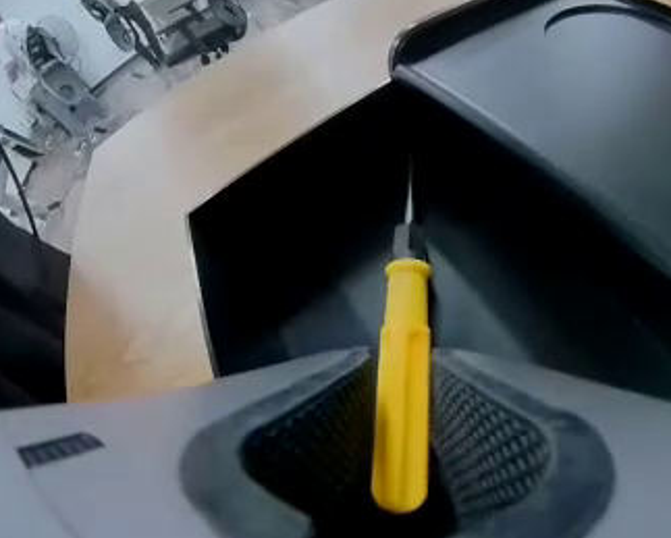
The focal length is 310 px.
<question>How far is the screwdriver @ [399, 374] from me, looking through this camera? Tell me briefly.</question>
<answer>Maybe 113 mm.</answer>
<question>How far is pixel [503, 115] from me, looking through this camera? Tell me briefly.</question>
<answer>Maybe 93 mm.</answer>
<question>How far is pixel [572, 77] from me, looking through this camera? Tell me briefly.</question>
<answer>Maybe 86 mm.</answer>
